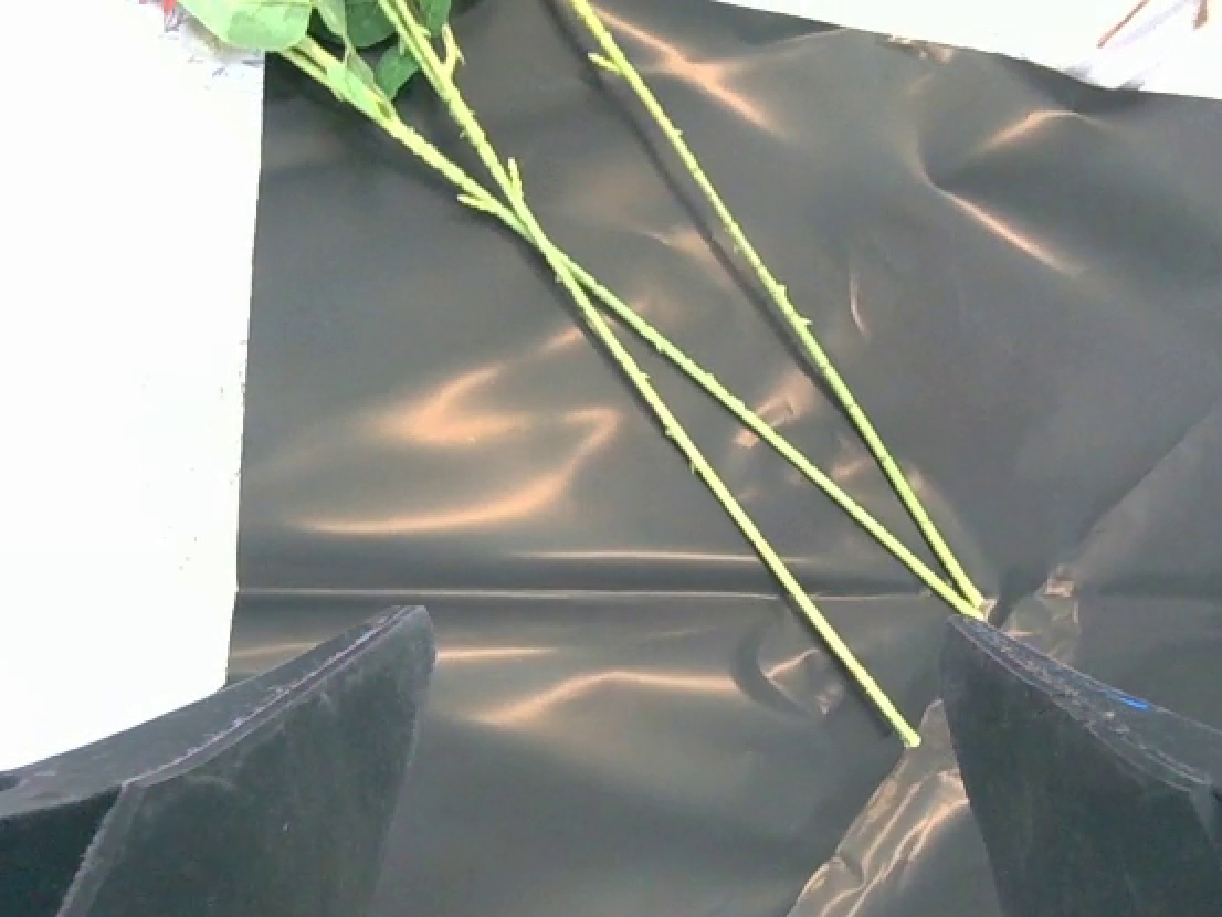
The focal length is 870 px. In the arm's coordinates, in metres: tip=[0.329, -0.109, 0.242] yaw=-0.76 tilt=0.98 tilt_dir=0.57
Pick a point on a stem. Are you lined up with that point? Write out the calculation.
Stem: at (615, 62)
Where the gripper would land if lowered straight down: (508, 598)
Gap right in the image ≈ 0.038 m
Gap up in the image ≈ 0.228 m
Image right, in the arm's axes = (cos(yaw), sin(yaw)) = (cos(-0.76), sin(-0.76)) = (0.725, -0.689)
Image up, in the arm's axes = (-sin(yaw), cos(yaw)) = (0.689, 0.725)
Move = gap right × image right + gap up × image up = 0.038 × (0.725, -0.689) + 0.228 × (0.689, 0.725) = (0.185, 0.139) m
Goal = tip + move = (0.329, -0.109) + (0.185, 0.139) = (0.514, 0.030) m
Length of the move = √(0.185² + 0.139²) = 0.231 m
Lined up (within 0.02 m)? 0.231 ≥ 0.02, so no
